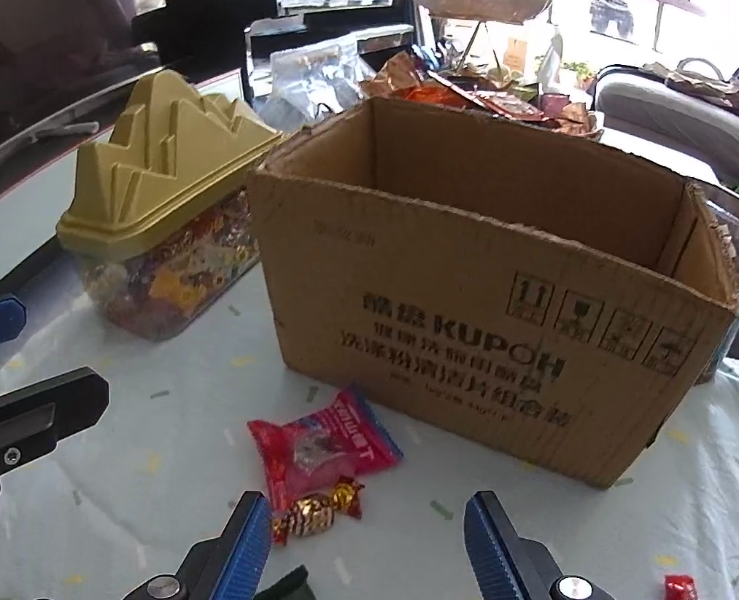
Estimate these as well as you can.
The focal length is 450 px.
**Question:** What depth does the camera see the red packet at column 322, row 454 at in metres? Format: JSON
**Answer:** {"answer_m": 0.231}

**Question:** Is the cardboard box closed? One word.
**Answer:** No

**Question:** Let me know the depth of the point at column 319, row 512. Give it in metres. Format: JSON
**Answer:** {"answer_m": 0.208}

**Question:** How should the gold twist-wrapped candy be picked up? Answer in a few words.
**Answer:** Gently, by its middle

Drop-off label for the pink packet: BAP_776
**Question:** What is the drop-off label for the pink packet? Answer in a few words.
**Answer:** BAP_776

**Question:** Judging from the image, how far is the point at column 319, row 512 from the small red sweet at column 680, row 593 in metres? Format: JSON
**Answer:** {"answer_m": 0.207}

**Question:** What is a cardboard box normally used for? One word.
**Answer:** Storage

